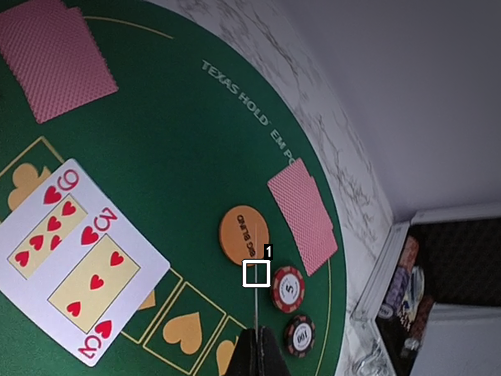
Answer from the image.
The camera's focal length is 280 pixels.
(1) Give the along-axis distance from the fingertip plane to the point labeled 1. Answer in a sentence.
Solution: The remaining forward travel before the fingers are even with the point labeled 1 is 114 millimetres.
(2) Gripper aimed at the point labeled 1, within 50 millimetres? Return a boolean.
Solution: false
